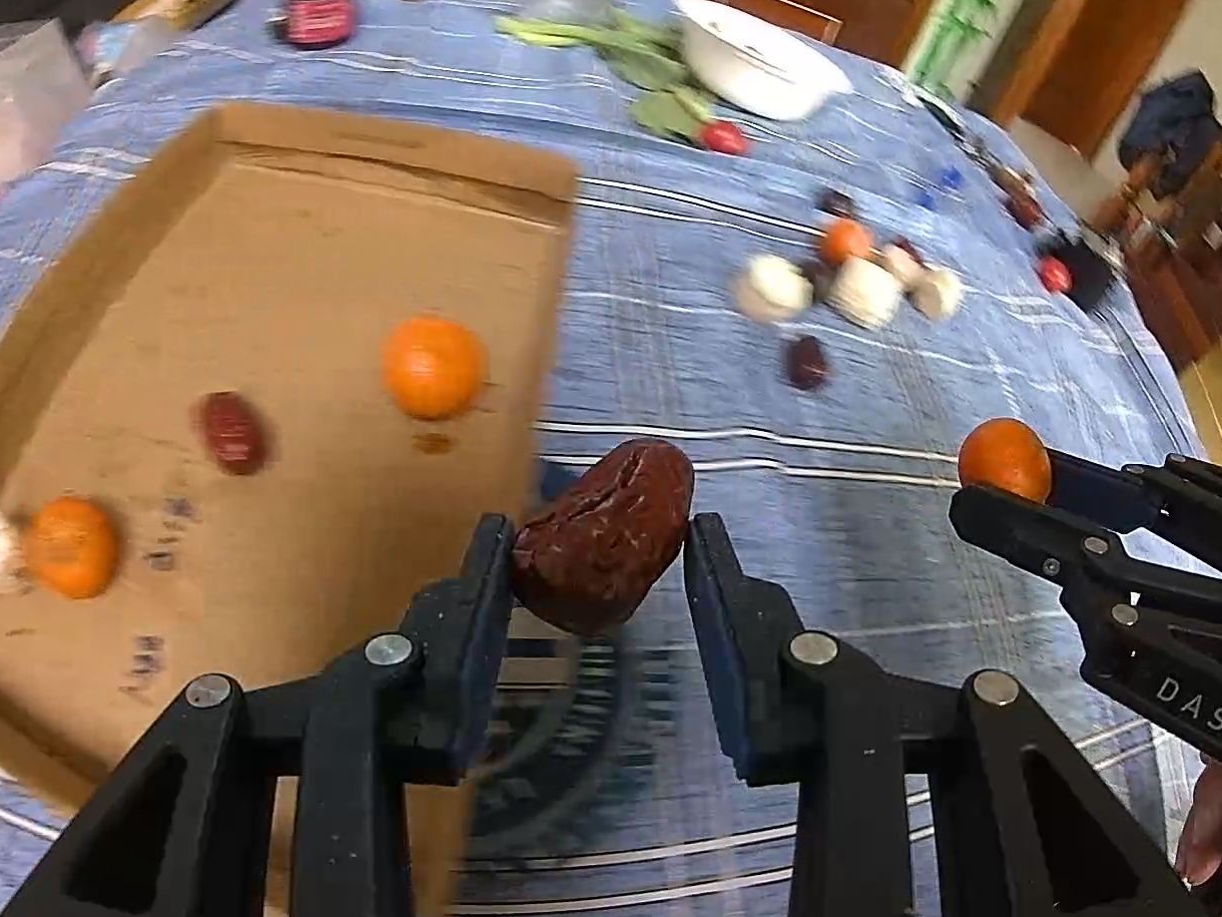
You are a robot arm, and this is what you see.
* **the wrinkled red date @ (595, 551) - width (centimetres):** 2.4
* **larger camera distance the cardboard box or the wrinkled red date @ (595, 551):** cardboard box
